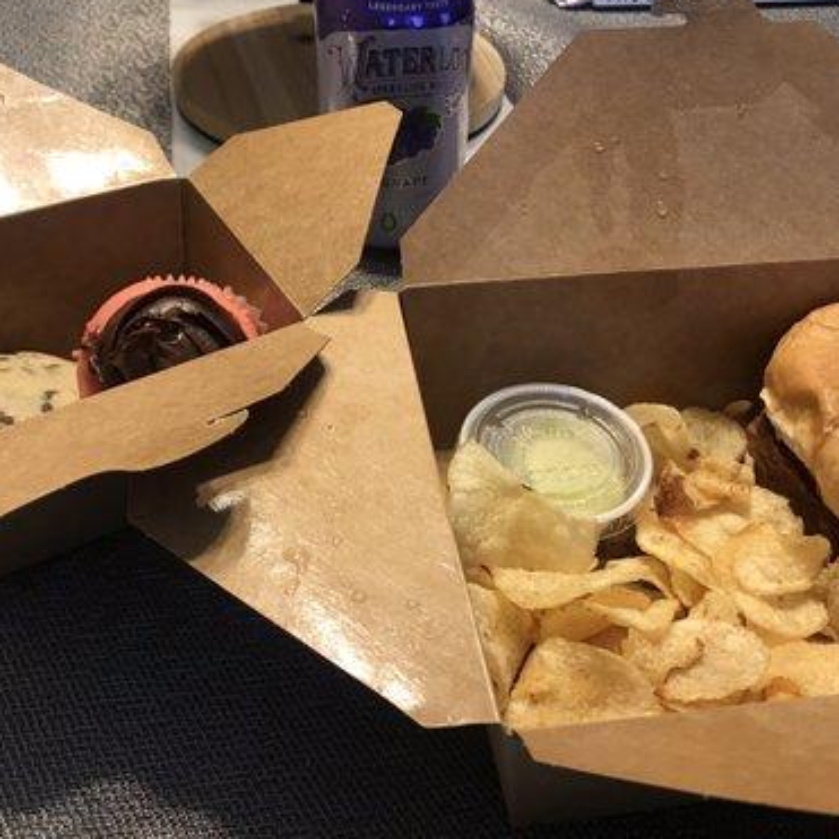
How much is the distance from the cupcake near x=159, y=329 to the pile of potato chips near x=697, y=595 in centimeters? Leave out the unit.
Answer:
18.8
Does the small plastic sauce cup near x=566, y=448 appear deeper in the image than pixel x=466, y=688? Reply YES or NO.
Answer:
YES
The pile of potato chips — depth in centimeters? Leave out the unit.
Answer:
48.7
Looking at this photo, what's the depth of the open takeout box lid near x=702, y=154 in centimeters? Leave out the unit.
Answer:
53.8
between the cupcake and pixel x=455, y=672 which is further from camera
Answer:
cupcake
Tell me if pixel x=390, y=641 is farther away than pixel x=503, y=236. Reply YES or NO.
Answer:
NO
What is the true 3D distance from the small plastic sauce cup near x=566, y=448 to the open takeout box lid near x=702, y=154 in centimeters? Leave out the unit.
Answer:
11.1
